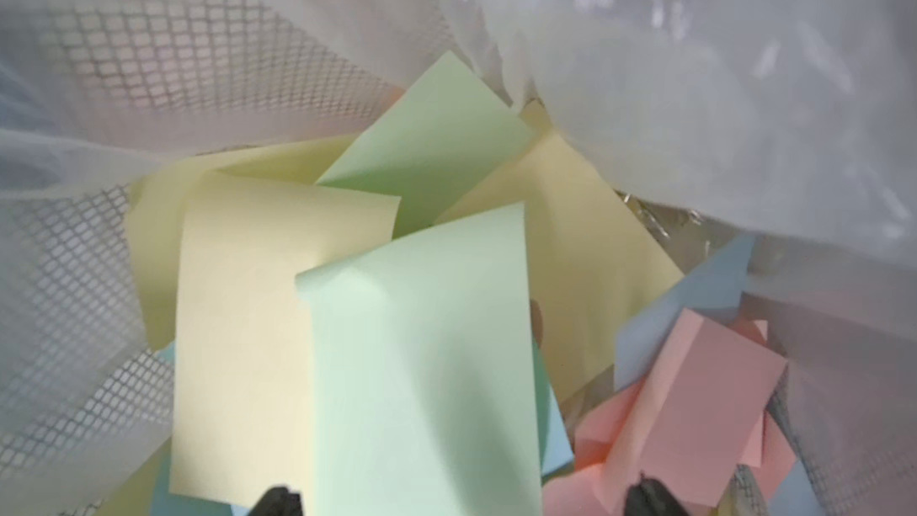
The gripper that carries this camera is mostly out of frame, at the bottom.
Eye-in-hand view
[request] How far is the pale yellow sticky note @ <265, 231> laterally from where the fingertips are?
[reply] 4.7 cm left
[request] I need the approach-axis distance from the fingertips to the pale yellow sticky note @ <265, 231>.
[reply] 5.5 cm
